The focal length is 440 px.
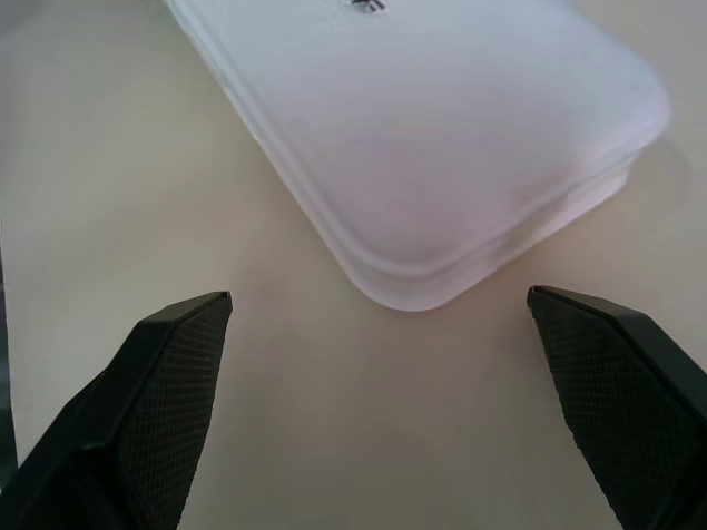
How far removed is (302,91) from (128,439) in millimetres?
93

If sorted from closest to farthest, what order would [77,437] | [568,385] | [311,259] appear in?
[77,437]
[568,385]
[311,259]

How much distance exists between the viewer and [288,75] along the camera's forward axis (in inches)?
4.72

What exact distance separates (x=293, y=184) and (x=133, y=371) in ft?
0.201

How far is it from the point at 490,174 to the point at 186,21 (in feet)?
0.375

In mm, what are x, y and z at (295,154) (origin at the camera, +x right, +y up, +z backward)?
(-14, 27, -109)

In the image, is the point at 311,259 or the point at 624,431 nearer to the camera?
the point at 624,431

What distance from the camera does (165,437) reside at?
0.213 feet

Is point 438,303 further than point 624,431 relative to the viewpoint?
Yes

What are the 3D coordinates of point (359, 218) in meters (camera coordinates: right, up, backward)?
(0.001, 0.010, -0.097)

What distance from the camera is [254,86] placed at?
0.393 feet

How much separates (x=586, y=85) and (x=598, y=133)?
0.039ft

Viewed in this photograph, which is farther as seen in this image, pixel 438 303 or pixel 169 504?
pixel 438 303

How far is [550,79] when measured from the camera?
10.6 centimetres

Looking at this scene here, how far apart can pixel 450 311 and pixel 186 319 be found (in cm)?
6.0

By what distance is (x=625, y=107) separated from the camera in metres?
0.107

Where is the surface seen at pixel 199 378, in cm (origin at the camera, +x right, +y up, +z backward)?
(-2.9, -2.1, -8.1)

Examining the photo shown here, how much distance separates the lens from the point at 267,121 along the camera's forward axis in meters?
0.115

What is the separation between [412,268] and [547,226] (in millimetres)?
38

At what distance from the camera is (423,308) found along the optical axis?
10.6cm

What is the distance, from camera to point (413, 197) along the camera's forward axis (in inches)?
3.64

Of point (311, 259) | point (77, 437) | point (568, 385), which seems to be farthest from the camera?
point (311, 259)

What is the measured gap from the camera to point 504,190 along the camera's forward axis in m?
0.100
